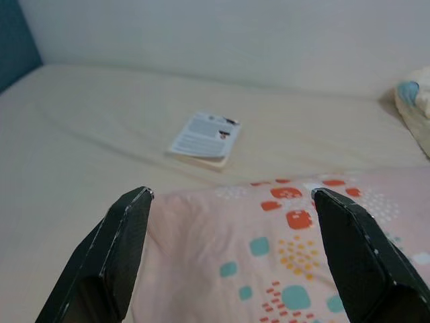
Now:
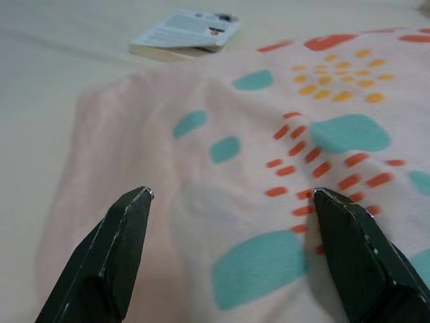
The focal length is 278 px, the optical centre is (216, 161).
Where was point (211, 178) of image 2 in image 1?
[225, 285]
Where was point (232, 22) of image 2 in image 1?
[235, 125]
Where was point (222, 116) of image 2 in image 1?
[229, 253]
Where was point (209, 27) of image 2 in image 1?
[219, 131]
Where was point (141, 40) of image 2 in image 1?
[174, 146]
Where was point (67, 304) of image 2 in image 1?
on the gripper
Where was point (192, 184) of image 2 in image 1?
[217, 287]
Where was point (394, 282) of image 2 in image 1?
on the gripper
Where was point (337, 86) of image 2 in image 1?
[277, 240]
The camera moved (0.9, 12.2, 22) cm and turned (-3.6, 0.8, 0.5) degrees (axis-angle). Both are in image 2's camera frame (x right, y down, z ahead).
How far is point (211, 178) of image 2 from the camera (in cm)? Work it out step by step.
Match in image 1: (225, 285)
Lens distortion: small
With the camera's turn undone = (225, 285) rotated by (3.6, -0.8, -0.5) degrees = (222, 264)
Parallax in y = 264 − 178 = 86 px
Pixels from centre = 264 − 161 = 103 px
Depth = (focal length × move down − pixels from centre × move ahead) ÷ parallax = (278 × 12.2 − 103 × 22) ÷ 86 = (3391.6 − 2266) ÷ 86 = 1125.6 ÷ 86 = 13.1 cm
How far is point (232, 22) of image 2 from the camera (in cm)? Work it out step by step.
Match in image 1: (235, 125)
Lens distortion: small
With the camera's turn undone = (235, 125) rotated by (3.6, -0.8, -0.5) degrees = (231, 107)
Parallax in y = 107 − 22 = 85 px
Pixels from centre = 107 − 161 = -54 px
Depth = (focal length × move down − pixels from centre × move ahead) ÷ parallax = (278 × 12.2 − (-54) × 22) ÷ 85 = (3391.6 − (-1188)) ÷ 85 = 4579.6 ÷ 85 = 53.9 cm
